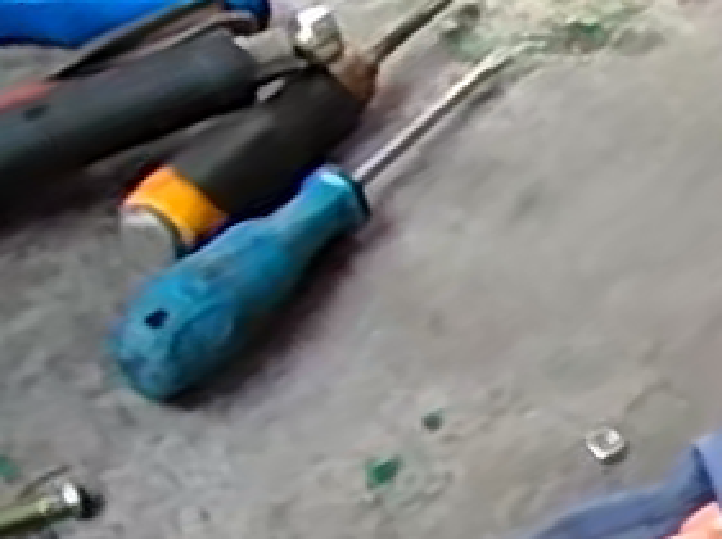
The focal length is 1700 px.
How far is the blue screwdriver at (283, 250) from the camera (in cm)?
50.7
